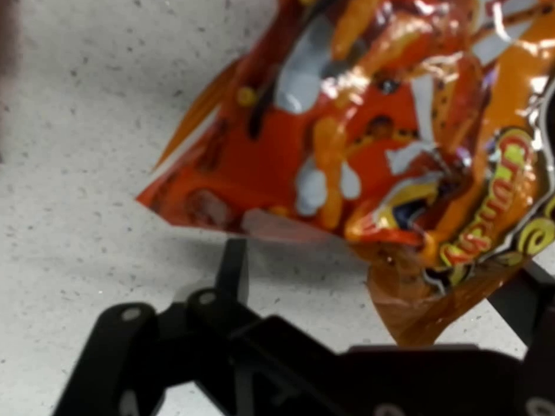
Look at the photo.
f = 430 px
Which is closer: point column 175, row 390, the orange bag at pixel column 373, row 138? The orange bag at pixel column 373, row 138
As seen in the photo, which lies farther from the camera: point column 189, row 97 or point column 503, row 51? Point column 189, row 97
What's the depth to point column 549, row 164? Roughly 9.1 cm
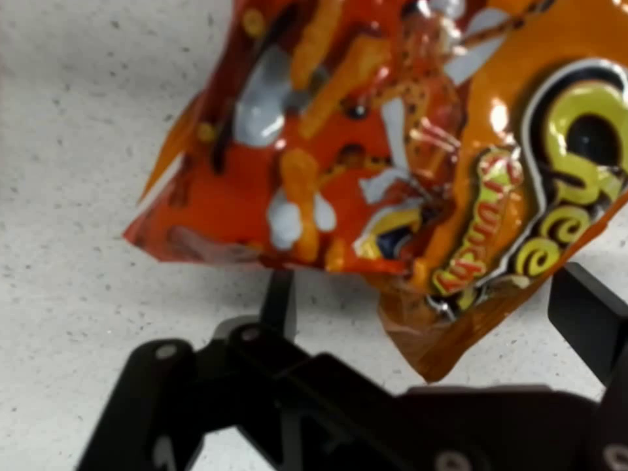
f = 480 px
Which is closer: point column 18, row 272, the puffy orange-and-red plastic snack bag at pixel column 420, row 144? The puffy orange-and-red plastic snack bag at pixel column 420, row 144
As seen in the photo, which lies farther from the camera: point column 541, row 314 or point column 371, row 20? Point column 541, row 314
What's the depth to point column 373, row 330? Roughly 18.2 cm
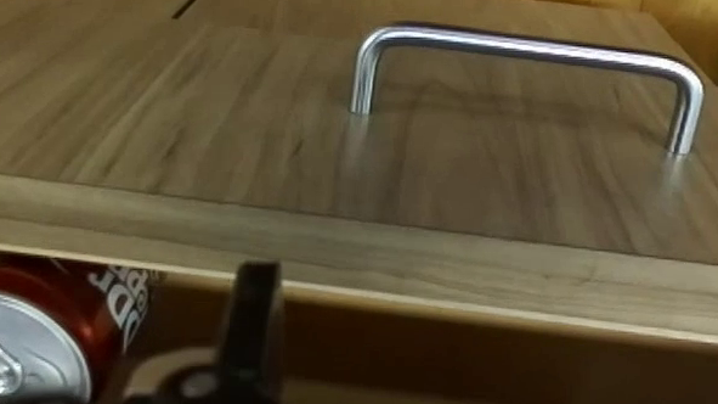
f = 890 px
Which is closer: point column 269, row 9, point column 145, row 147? Point column 145, row 147
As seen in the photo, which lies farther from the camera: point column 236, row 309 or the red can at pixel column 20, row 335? The red can at pixel column 20, row 335
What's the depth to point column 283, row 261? Roughly 22.4 cm
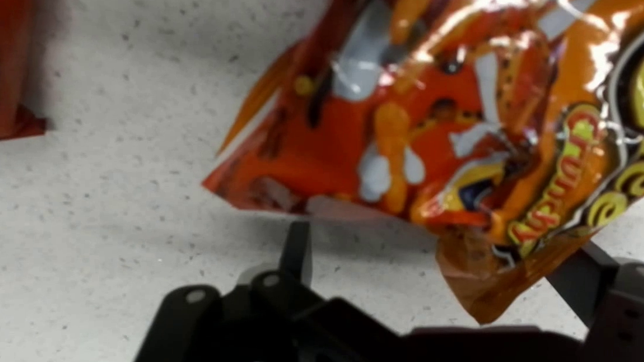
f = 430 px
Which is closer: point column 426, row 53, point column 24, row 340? Point column 426, row 53
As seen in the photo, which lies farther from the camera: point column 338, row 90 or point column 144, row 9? Point column 144, row 9
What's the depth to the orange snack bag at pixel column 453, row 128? Roughly 8.3 cm
